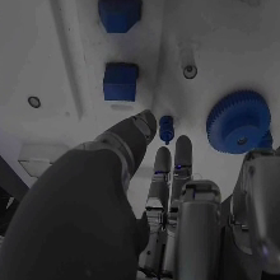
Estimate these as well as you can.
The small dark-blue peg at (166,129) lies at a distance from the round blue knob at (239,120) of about 7 cm.
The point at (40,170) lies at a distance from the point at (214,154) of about 22 cm.
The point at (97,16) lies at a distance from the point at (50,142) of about 14 cm.
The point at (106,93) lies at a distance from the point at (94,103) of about 3 cm.
